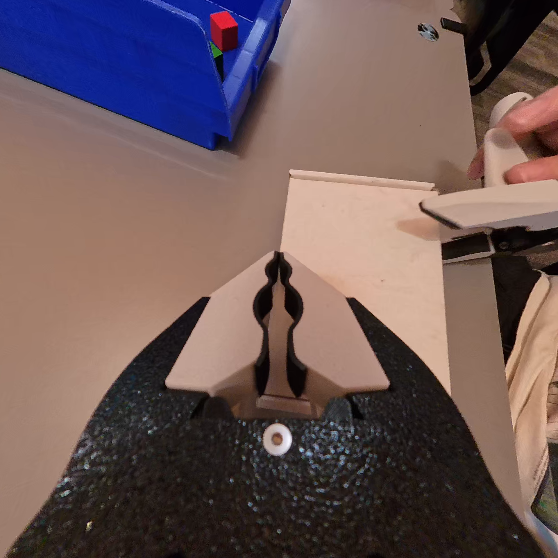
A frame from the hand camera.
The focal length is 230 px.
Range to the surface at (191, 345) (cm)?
~7.6 cm.

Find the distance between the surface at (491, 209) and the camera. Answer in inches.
~4.6 in.

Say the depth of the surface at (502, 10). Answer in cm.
~61.9 cm.

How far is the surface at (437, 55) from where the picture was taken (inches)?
~13.2 in.

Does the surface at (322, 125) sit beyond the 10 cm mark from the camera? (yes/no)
Yes.

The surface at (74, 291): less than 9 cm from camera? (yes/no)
No.

